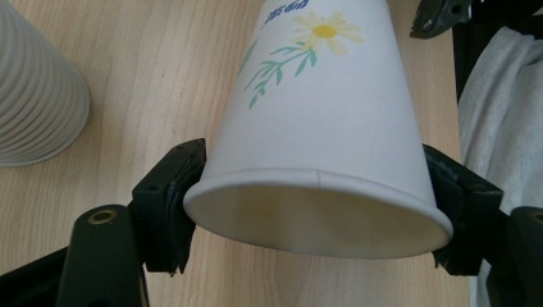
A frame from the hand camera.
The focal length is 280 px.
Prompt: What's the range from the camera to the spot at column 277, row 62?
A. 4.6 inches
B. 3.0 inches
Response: B. 3.0 inches

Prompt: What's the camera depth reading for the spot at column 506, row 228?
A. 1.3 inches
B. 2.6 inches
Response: B. 2.6 inches

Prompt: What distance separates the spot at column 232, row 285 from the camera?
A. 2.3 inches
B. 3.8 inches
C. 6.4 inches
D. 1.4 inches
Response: C. 6.4 inches

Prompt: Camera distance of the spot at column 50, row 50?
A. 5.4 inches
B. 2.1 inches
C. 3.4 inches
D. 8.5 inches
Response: A. 5.4 inches

